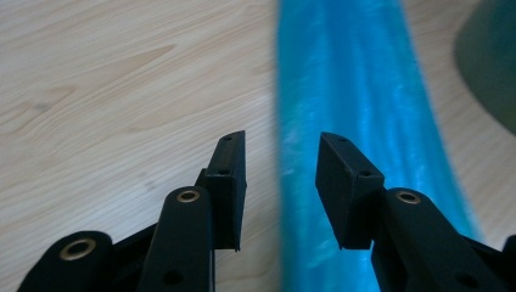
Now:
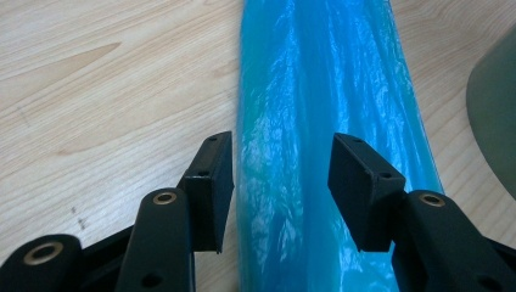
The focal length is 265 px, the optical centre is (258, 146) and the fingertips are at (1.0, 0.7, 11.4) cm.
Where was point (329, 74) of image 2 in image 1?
[352, 70]
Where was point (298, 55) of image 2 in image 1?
[327, 53]
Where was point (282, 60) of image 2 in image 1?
[313, 58]
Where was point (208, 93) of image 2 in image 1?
[249, 86]
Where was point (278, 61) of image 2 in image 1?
[308, 60]
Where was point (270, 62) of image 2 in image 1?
[302, 61]
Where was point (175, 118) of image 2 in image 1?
[223, 106]
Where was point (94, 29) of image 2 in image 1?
[154, 34]
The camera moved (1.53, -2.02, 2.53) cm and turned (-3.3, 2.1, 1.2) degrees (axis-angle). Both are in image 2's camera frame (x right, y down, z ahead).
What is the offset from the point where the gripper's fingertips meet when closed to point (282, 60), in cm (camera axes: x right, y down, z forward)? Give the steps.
Same point in image 1: (313, 58)
Lens distortion: small
Without the rotation = (313, 58) rotated by (3.3, -2.1, -1.2) degrees = (302, 40)
Shift in x = 302 - 282 = 20 px
Pixels from centre = 302 - 258 = 44 px
Depth = (focal length * move right - pixels from centre * move ahead) / shift = (265 * 1.53 - 44 * 2.53) / 20 = (405.45 - 111.32) / 20 = 294.13 / 20 = 14.7 cm
Right of the camera = (x - centre x) * depth / focal length = (282 - 258) * 14.7 / 265 = 1.3 cm
Down from the camera = (y - centre y) * depth / focal length = (60 - 146) * 14.7 / 265 = -4.8 cm
Offset = (right, down, depth) - fingertips = (1.3, -4.8, 14.7) - (1.0, 0.7, 11.4) = (0.3, -5.5, 3.3) cm
Between the fingers? no
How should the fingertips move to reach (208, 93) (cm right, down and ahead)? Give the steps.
Same point in image 1: (249, 86)
Lens distortion: small
Without the rotation = (249, 86) rotated by (3.3, -2.1, -1.2) degrees = (238, 70)
Shift in x = 238 - 208 = 30 px
Pixels from centre = 238 - 258 = -20 px
Depth = (focal length * move right - pixels from centre * move ahead) / shift = (265 * 1.53 - (-20) * 2.53) / 30 = (405.45 - (-50.6)) / 30 = 456.05 / 30 = 15.2 cm
Right of the camera = (x - centre x) * depth / focal length = (208 - 258) * 15.2 / 265 = -2.9 cm
Down from the camera = (y - centre y) * depth / focal length = (93 - 146) * 15.2 / 265 = -3.0 cm
Offset = (right, down, depth) - fingertips = (-2.9, -3.0, 15.2) - (1.0, 0.7, 11.4) = (-3.9, -3.7, 3.8) cm
Between the fingers? no
